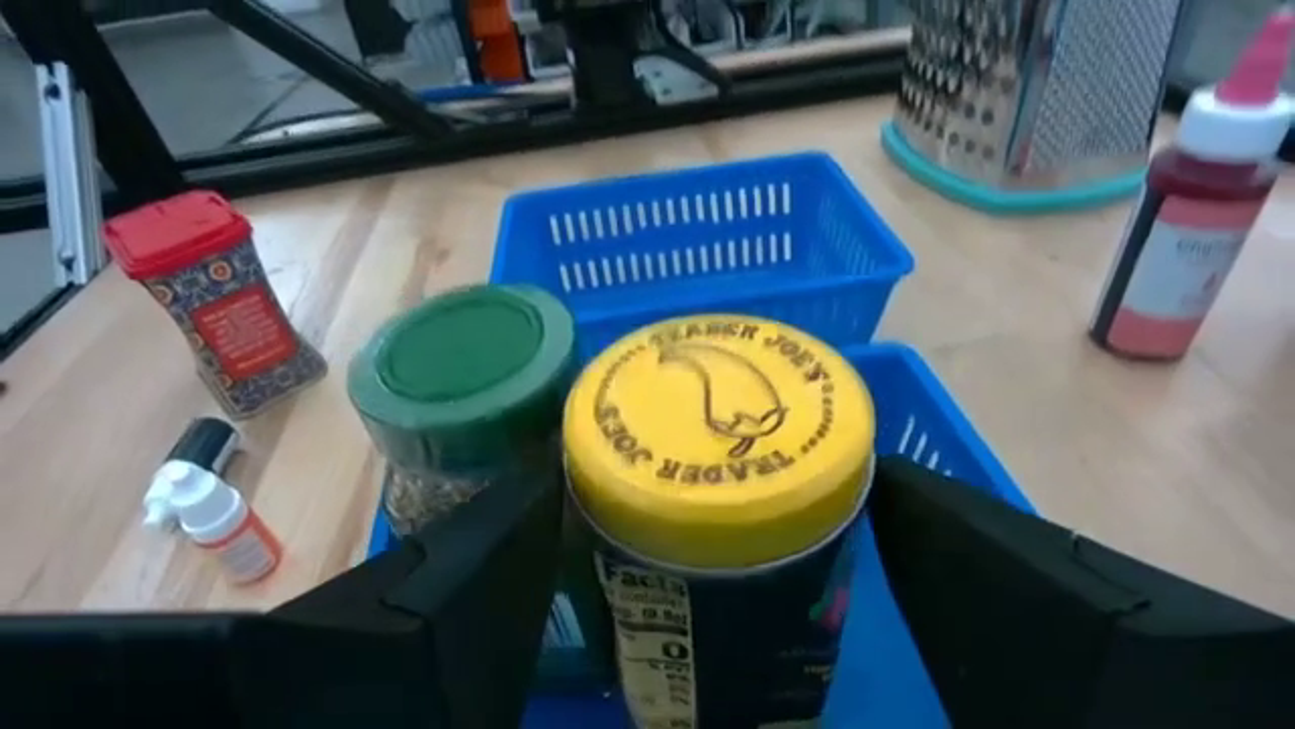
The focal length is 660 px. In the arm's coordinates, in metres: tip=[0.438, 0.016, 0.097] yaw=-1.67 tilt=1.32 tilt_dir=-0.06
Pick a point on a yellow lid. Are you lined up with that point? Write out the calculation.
Yellow lid: pixel (719, 434)
Going straight down, the gripper lands at: (715, 484)
Error right in the picture: about 0.001 m
Error up in the picture: about -0.005 m (measured parallel to the ground, though from here the point appears above the landing spot)
Picture right, in the arm's axes = (cos(yaw), sin(yaw)) = (cos(-1.67), sin(-1.67)) = (-0.099, -0.995)
Picture up, in the arm's axes = (-sin(yaw), cos(yaw)) = (0.995, -0.099)
Move = error right * picture right + error up * picture up = 0.001 * (-0.099, -0.995) + (-0.005) * (0.995, -0.099) = (-0.005, -0.001) m
Target = tip + move = (0.438, 0.016) + (-0.005, -0.001) = (0.433, 0.015) m
Distance to move = sqrt((-0.005)^2 + (-0.001)^2) = 0.005 m
Lined up (within 0.02 m)? 0.005 < 0.02, so yes
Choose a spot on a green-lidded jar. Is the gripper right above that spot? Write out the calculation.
Green-lidded jar: pixel (462, 365)
Going straight down, the gripper lands at: (715, 484)
Error right in the picture: about -0.044 m
Error up in the picture: about 0.022 m
Picture right, in the arm's axes = (cos(yaw), sin(yaw)) = (cos(-1.67), sin(-1.67)) = (-0.099, -0.995)
Picture up, in the arm's axes = (-sin(yaw), cos(yaw)) = (0.995, -0.099)
Move = error right * picture right + error up * picture up = -0.044 * (-0.099, -0.995) + 0.022 * (0.995, -0.099) = (0.026, 0.042) m
Target = tip + move = (0.438, 0.016) + (0.026, 0.042) = (0.464, 0.058) m
Distance to move = sqrt(0.026^2 + 0.042^2) = 0.049 m
Lined up (within 0.02 m)? 0.049 >= 0.02, so no
